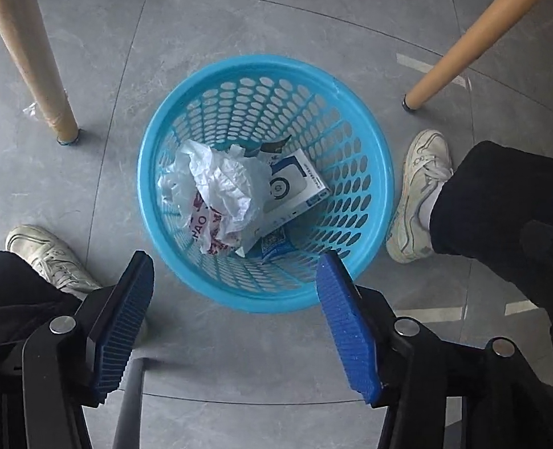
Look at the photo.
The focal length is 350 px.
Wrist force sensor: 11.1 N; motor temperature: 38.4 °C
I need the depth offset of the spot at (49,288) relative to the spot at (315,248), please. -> -12.1 cm
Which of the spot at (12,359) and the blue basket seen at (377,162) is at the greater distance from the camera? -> the blue basket seen at (377,162)
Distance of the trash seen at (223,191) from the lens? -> 34.6 cm
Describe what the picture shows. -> An open gripper with blue-padded fingers is above a round blue perforated basket containing a crumpled plastic bag and some packaging, on a grey tiled floor with a person's feet on either side and wooden legs nearby.
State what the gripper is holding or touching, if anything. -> The gripper's jaws are open and not holding anything.
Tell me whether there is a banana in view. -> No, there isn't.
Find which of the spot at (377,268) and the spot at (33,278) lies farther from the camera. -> the spot at (377,268)
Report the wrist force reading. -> 11.1 N
